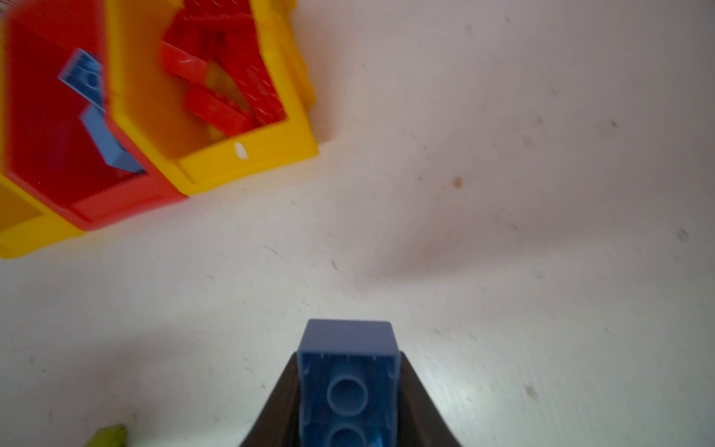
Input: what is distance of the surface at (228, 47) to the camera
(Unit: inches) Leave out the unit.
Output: 8.5
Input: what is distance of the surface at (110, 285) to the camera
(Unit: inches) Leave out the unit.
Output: 10.4
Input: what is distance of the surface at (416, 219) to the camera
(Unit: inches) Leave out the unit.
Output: 7.4
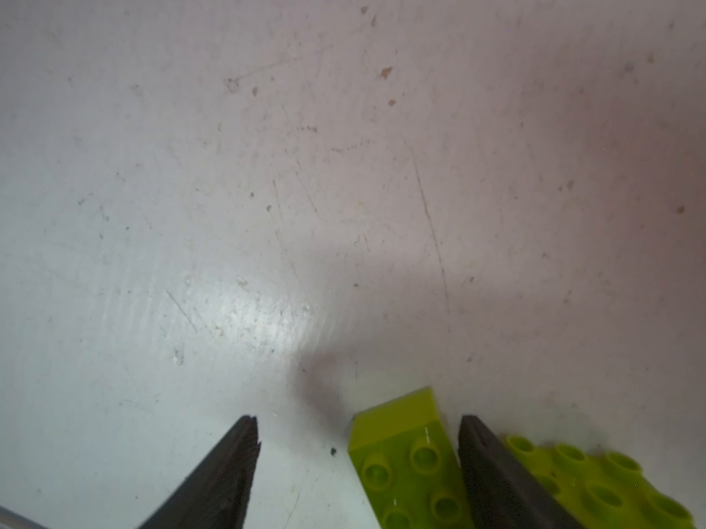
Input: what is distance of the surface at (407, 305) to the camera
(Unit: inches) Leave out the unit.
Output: 4.3
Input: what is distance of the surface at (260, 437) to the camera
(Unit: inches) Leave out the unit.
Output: 4.8
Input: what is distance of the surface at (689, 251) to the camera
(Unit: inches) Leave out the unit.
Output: 3.7
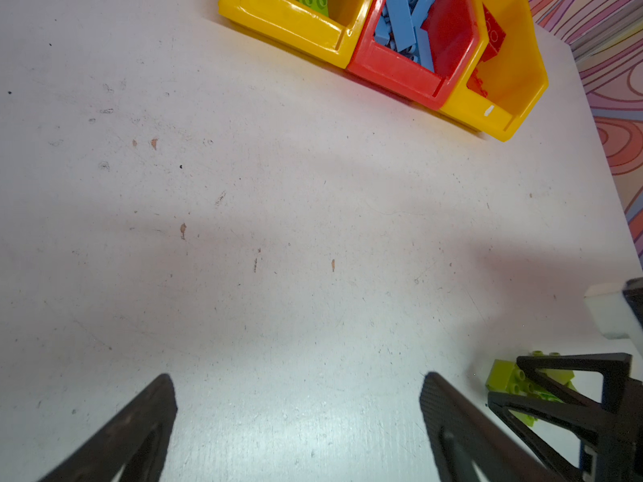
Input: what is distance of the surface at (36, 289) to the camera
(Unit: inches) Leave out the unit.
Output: 5.5
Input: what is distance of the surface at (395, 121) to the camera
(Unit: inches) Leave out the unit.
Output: 12.4
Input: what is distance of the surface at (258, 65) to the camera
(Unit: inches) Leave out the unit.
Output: 9.5
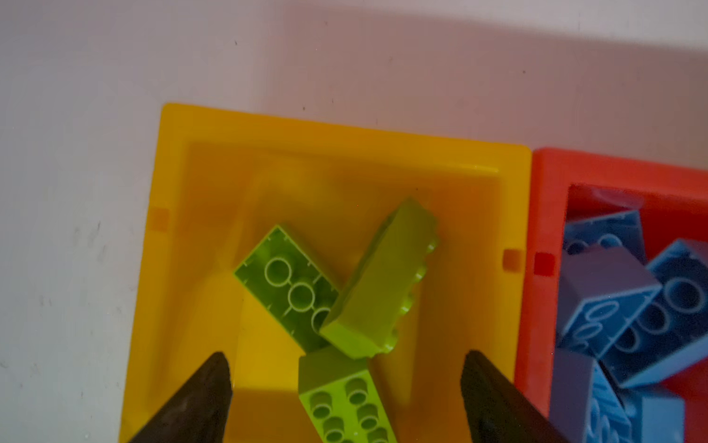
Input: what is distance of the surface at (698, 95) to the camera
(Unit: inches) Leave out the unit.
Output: 7.1
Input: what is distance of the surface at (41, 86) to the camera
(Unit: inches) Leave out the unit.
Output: 6.6
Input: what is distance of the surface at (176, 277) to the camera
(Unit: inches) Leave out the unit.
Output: 4.1
